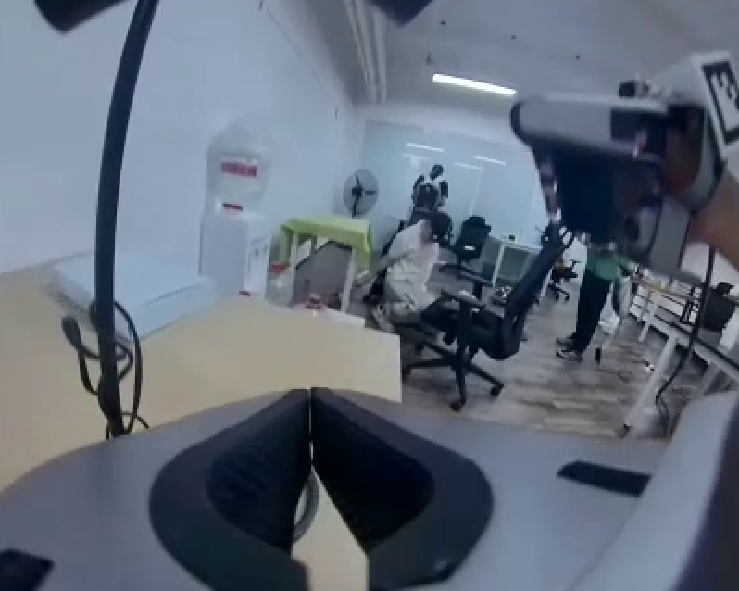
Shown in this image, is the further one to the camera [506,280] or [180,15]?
[506,280]

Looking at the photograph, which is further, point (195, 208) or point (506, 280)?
point (506, 280)

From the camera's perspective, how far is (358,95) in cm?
430.2

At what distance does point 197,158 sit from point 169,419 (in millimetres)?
1263

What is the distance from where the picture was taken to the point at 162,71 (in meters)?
0.66

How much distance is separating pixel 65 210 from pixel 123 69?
909mm

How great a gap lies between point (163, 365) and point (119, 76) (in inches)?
17.18

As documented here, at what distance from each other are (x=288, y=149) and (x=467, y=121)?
373.0cm

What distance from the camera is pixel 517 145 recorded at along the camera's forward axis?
14.209ft

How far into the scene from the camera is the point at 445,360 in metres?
1.87

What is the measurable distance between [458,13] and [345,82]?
6.349ft

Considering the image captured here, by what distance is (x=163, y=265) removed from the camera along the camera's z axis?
0.57m

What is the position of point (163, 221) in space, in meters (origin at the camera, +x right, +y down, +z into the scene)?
(-0.901, -0.308, 0.981)

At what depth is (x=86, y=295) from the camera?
375 millimetres

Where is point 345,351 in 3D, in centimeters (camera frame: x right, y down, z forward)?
(-4.8, 11.7, 58.7)

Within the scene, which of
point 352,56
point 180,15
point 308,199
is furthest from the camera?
point 352,56

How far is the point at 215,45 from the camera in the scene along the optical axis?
87.0 centimetres

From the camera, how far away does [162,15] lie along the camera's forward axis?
0.52 meters

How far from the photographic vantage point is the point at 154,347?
0.41 meters

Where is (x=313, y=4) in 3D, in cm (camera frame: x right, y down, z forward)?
(-35.7, -265.3, 169.6)

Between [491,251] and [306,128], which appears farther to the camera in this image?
[491,251]

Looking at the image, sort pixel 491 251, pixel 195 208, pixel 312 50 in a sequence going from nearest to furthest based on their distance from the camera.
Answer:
pixel 195 208
pixel 312 50
pixel 491 251

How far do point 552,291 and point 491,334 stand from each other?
390.3 cm
